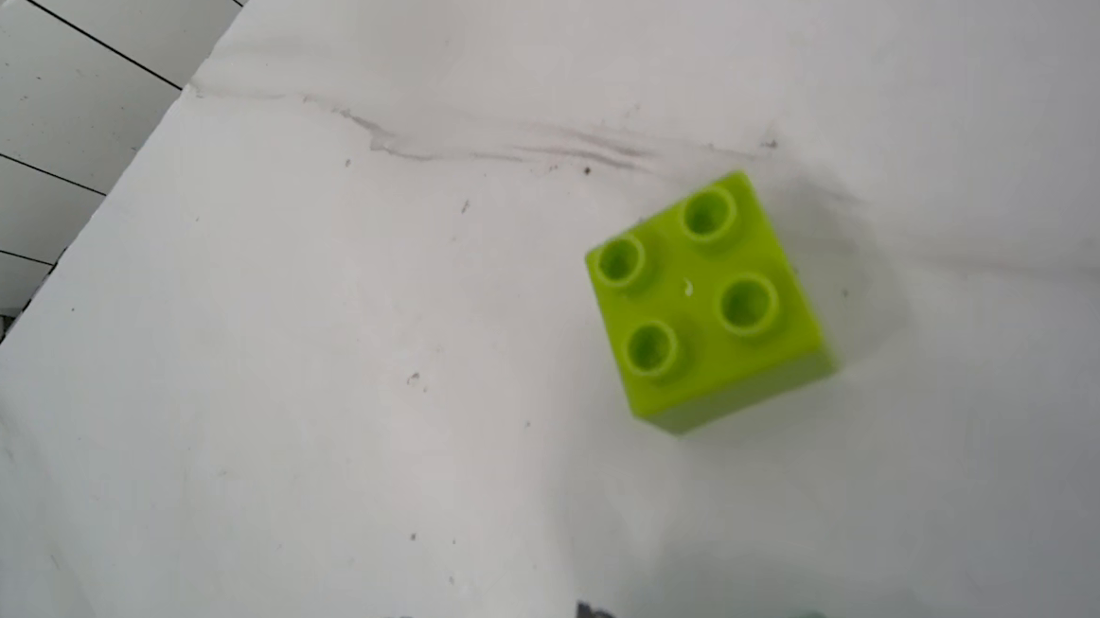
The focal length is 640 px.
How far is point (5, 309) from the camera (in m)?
0.415
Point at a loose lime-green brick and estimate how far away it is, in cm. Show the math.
Location: (709, 302)
Opposite edges: (611, 344), (791, 268)
Size in pixels = sqrt((791 - 611)^2 + (344 - 268)^2) = 195 px
Actual size ≈ 3.0 cm
Depth = focal length * actual size / size in pixels = 640 * 3.0 / 195 = 9.8 cm
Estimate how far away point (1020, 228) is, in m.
0.100
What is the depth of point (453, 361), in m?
0.158
